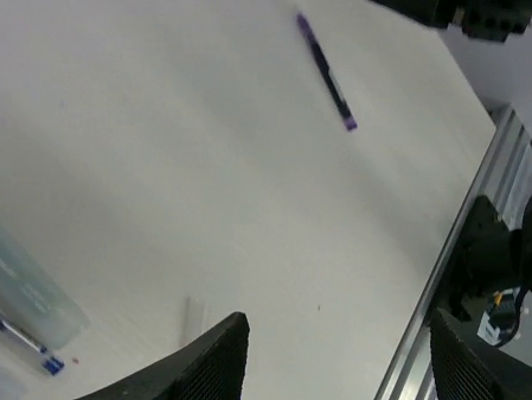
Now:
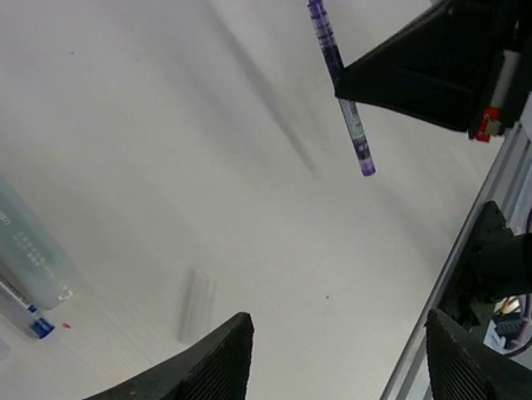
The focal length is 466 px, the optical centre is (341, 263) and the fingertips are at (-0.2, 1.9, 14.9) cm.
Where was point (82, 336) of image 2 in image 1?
[90, 369]
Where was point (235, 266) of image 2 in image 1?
[228, 288]
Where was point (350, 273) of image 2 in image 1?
[342, 280]
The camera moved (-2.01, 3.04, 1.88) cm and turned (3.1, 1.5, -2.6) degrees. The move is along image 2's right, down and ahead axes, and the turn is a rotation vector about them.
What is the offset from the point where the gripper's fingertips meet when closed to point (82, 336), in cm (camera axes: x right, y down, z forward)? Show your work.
In image 1: (90, 369)
Lens distortion: small
Without the rotation = (90, 369) rotated by (-3.1, -1.5, 2.6) degrees = (65, 385)
Shift in y = 385 - 336 = 49 px
Pixels from centre = 385 - 263 = 122 px
Depth = (focal length * move down - pixels from centre * move ahead) / shift = (466 * 3.04 - 122 * 1.88) / 49 = (1416.64 - 229.36) / 49 = 1187.28 / 49 = 24.2 cm
Right of the camera: about -13.6 cm
Down from the camera: about 3.9 cm
Offset = (right, down, depth) - fingertips = (-13.6, 3.9, 24.2) - (-0.2, 1.9, 14.9) = (-13.4, 2.0, 9.3) cm
Would closing now pinch that exact spot? no
